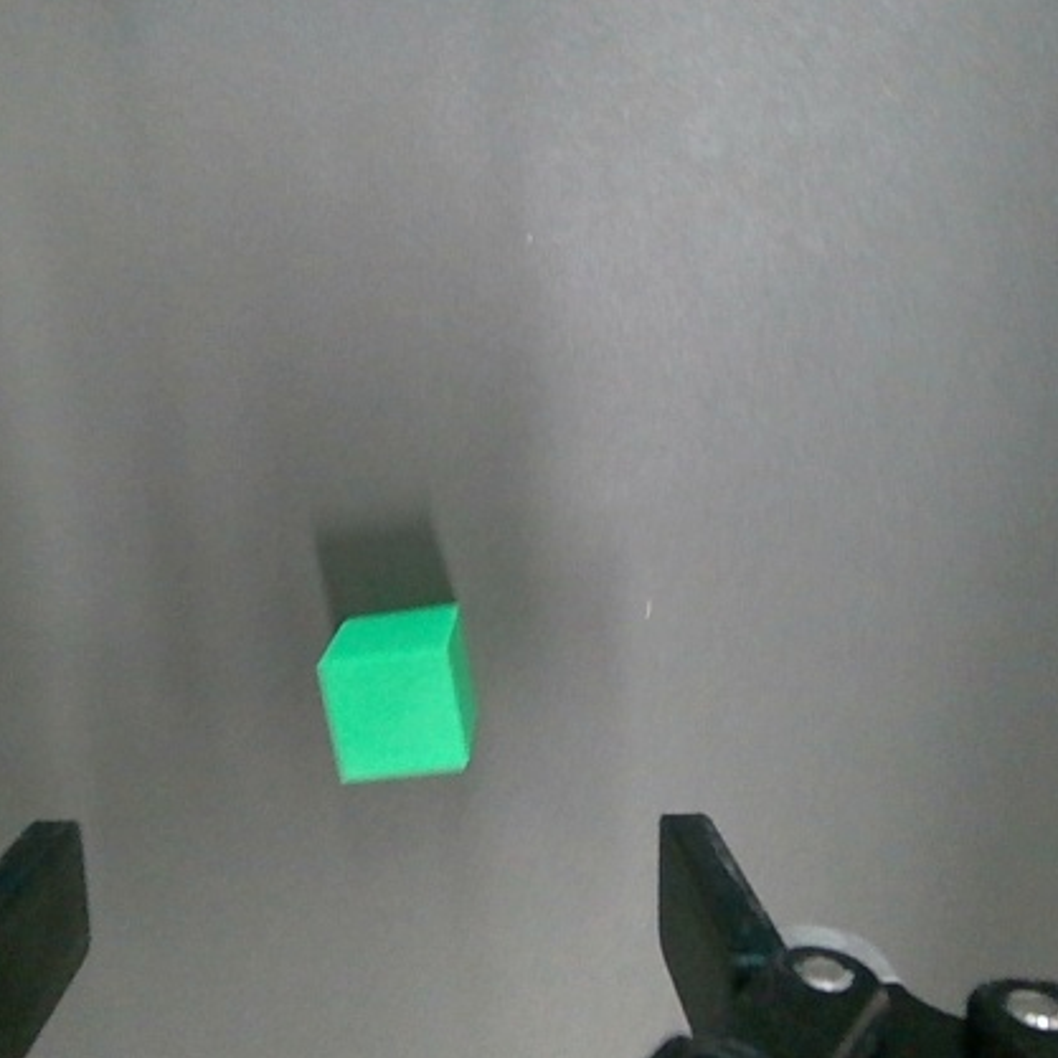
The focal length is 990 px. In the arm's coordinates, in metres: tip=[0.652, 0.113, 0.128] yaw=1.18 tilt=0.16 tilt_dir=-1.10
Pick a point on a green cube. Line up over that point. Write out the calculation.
Green cube: pixel (397, 691)
Where the gripper would land: (435, 670)
Error right in the image ≈ -0.010 m
Error up in the image ≈ -0.006 m
Image right, in the arm's axes = (cos(yaw), sin(yaw)) = (cos(1.18), sin(1.18)) = (0.381, 0.925)
Image up, in the arm's axes = (-sin(yaw), cos(yaw)) = (-0.925, 0.381)
Move = error right · image right + error up · image up = -0.010 · (0.381, 0.925) + (-0.006) · (-0.925, 0.381) = (0.002, -0.012) m
Goal = tip + move = (0.652, 0.113) + (0.002, -0.012) = (0.654, 0.101) m
Distance to move = √(0.002² + (-0.012)²) = 0.012 m
Lined up before moving (within 0.02 m)? 0.012 < 0.02, so yes
